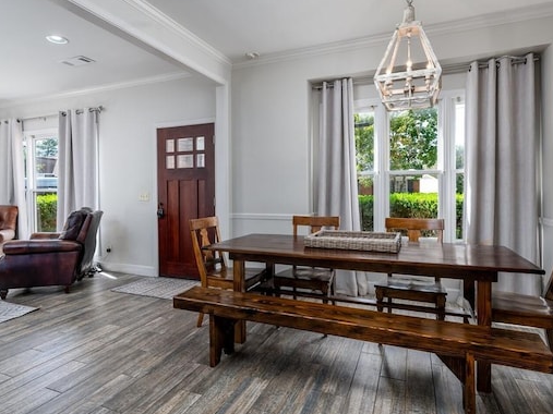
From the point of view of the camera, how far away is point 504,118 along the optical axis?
10.8 ft

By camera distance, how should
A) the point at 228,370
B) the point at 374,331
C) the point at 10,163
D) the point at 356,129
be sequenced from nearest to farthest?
the point at 374,331 < the point at 228,370 < the point at 356,129 < the point at 10,163

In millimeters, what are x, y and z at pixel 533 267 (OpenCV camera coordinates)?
(1306, 309, 1810)

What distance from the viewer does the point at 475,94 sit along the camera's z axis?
11.2ft

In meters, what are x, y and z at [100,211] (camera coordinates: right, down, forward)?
(-2.31, 0.06, 4.38)

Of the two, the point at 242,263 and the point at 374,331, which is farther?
the point at 242,263

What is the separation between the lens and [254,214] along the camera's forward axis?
414 cm

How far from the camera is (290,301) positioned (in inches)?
88.8

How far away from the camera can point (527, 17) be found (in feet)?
10.4

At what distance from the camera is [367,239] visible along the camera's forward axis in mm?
2470

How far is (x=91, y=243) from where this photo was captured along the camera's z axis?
4.26 meters

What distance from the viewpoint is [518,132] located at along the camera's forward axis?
3.32m

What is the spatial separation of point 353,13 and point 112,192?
156 inches

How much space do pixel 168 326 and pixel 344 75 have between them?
3.13 metres

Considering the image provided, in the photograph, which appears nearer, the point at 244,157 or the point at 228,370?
the point at 228,370

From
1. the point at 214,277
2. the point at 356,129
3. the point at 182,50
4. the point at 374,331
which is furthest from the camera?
the point at 356,129

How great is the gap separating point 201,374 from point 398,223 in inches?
77.5

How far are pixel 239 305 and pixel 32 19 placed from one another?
3.15 metres

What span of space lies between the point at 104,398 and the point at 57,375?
1.63ft

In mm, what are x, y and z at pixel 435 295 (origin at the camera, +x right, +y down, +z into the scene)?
(1117, 628, 2469)

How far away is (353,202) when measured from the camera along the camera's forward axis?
3.89 meters

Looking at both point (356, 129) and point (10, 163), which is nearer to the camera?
point (356, 129)

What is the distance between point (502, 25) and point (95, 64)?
172 inches
